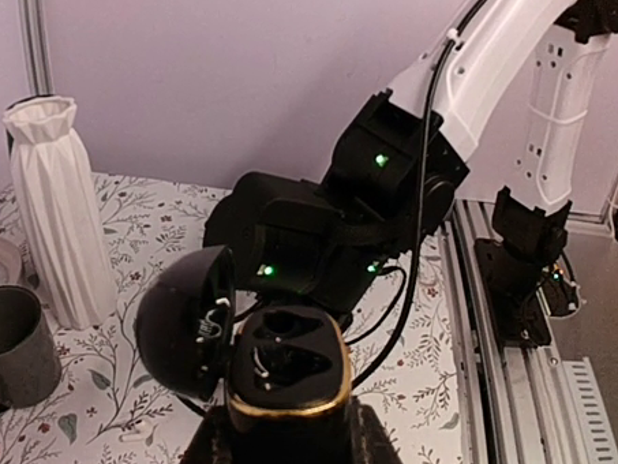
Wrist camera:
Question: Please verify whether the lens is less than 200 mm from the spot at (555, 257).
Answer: no

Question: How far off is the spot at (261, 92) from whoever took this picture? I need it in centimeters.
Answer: I'd estimate 68.3 cm.

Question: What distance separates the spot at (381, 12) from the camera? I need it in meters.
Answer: 0.591 m, roughly.

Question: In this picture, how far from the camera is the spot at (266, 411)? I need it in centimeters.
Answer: The depth is 6.9 cm.

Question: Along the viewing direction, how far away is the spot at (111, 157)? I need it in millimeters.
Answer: It's 789 mm away.

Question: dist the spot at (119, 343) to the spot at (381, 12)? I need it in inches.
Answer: I'd say 21.1 in.

